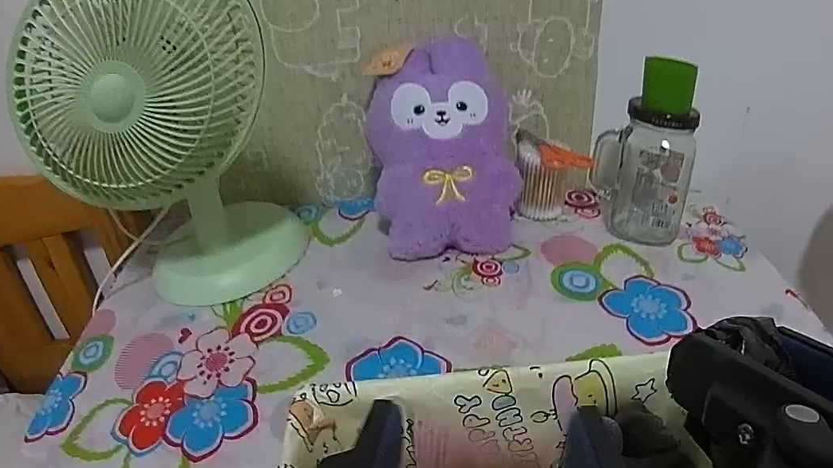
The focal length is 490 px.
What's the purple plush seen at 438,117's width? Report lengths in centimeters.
I'd say 12.3 cm.
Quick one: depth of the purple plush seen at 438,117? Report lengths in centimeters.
The depth is 43.3 cm.
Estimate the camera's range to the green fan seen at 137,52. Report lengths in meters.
Estimated at 0.236 m.
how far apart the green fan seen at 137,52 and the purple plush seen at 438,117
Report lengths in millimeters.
Somewhere around 271 mm.
